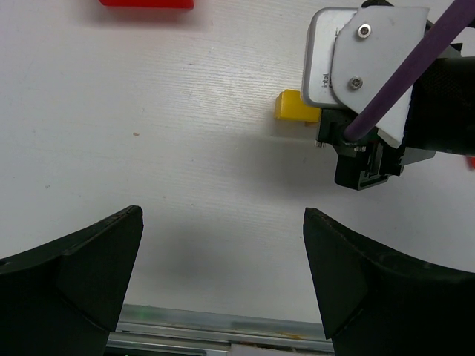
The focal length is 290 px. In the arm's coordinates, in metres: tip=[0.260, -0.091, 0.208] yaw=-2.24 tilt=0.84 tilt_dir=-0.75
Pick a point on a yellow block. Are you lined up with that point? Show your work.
Yellow block: at (291, 109)
Spot straight below the gripper: (213, 186)
Error right in the picture ≈ 0.073 m
Error up in the picture ≈ 0.079 m
Picture right, in the arm's axes = (cos(yaw), sin(yaw)) = (cos(-2.24), sin(-2.24)) = (-0.620, -0.784)
Picture up, in the arm's axes = (-sin(yaw), cos(yaw)) = (0.784, -0.620)
Move = error right × picture right + error up × picture up = 0.073 × (-0.620, -0.784) + 0.079 × (0.784, -0.620) = (0.017, -0.106) m
Target = tip + move = (0.260, -0.091) + (0.017, -0.106) = (0.277, -0.197) m
Distance to move = √(0.017² + (-0.106)²) = 0.107 m
Lined up (within 0.02 m)? 0.107 ≥ 0.02, so no
